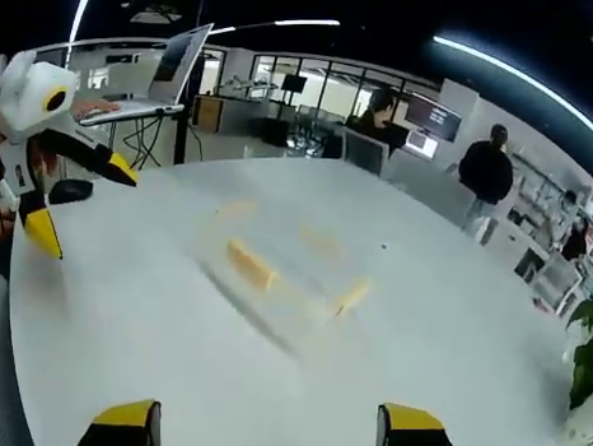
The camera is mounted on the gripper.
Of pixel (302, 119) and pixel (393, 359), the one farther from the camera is pixel (302, 119).
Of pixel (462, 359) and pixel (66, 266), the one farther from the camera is pixel (462, 359).
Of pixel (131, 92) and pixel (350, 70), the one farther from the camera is pixel (350, 70).
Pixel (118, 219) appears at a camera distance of 0.361 meters.
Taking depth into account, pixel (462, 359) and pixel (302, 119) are 4.855 meters apart.
